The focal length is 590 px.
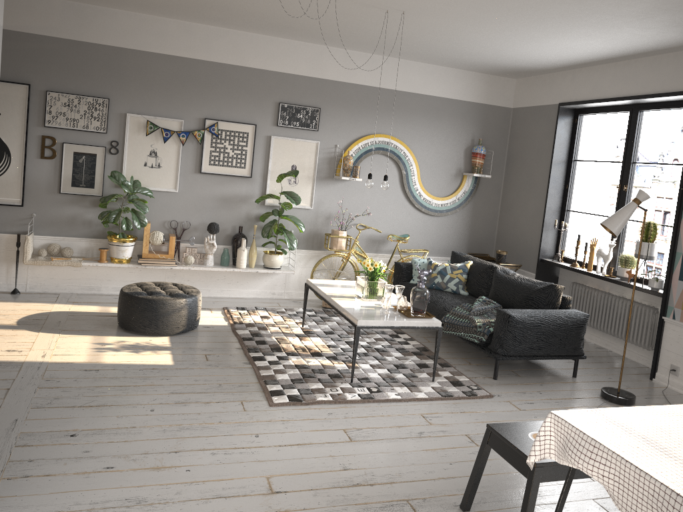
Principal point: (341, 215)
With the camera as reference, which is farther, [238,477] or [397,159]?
[397,159]

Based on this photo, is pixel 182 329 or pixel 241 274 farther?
pixel 241 274

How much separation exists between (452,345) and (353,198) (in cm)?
223

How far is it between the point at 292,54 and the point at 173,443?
15.2ft

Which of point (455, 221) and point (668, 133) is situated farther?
point (668, 133)

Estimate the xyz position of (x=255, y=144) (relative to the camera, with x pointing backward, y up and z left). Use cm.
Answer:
(-672, 81, 98)

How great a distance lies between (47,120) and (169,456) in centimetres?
416

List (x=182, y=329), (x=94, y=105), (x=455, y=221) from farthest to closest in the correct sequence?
1. (x=455, y=221)
2. (x=94, y=105)
3. (x=182, y=329)

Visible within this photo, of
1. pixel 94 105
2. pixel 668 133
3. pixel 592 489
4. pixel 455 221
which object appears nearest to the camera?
pixel 592 489

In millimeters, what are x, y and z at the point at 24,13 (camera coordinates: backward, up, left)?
(-5836, 2005, 3136)

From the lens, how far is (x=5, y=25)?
5794 millimetres

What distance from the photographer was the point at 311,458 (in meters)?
3.31

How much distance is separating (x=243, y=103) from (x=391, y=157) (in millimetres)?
1892

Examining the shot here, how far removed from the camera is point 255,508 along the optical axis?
278 centimetres

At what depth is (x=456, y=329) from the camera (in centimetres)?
536

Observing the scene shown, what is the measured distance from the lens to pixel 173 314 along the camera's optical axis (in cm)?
513

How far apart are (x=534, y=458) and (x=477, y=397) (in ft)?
7.42

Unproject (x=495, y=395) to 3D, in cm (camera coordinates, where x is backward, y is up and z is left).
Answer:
(-459, -139, -120)

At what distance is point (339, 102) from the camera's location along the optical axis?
275 inches

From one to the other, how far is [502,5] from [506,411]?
3060 mm

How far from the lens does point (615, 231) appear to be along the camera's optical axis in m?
4.61

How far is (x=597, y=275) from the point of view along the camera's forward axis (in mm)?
6132

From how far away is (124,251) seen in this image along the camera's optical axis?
6.11 m
